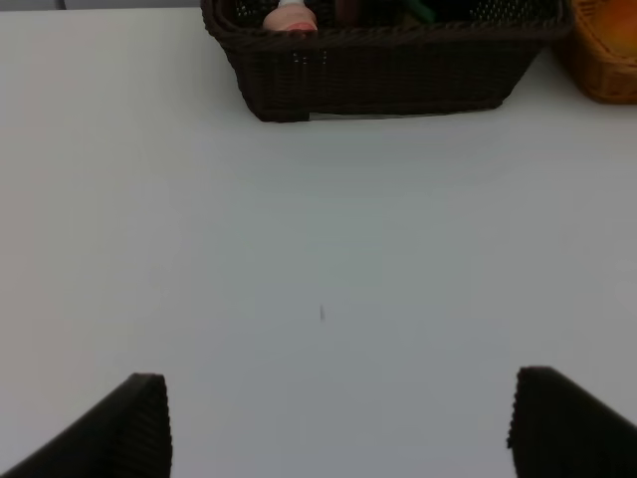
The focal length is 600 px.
In this image, the depth of the point at (403, 95) is roughly 54.0 cm.
In this image, the depth of the point at (457, 53) is roughly 49.4 cm.
In this image, the depth of the point at (93, 281) is roughly 44.6 cm.
In this image, the depth of the point at (119, 39) is roughly 62.7 cm.
In this image, the depth of the point at (230, 57) is roughly 49.5 cm.
In this image, the depth of the point at (271, 284) is roughly 45.5 cm.
Taking depth into account, the point at (230, 57) and the point at (557, 116) are 32.4 cm apart.
Seen from the camera, the point at (557, 116) lies at a depth of 59.8 cm.
